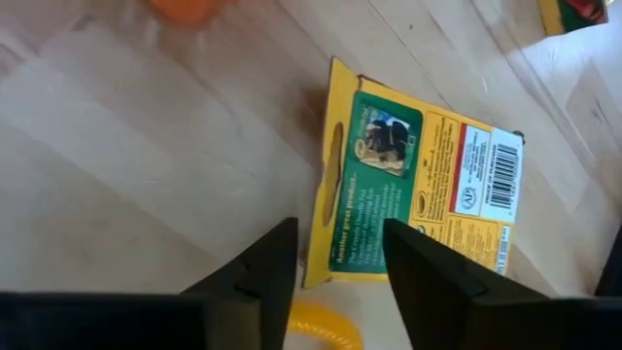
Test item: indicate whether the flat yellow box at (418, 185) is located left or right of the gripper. Right.
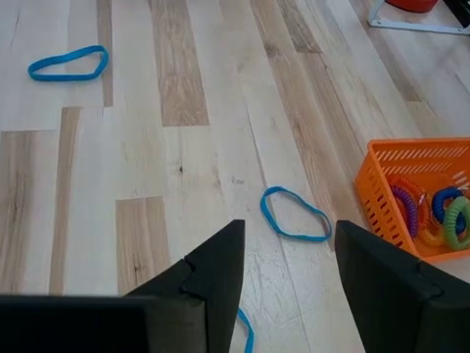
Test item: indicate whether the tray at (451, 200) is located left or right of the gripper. Right.
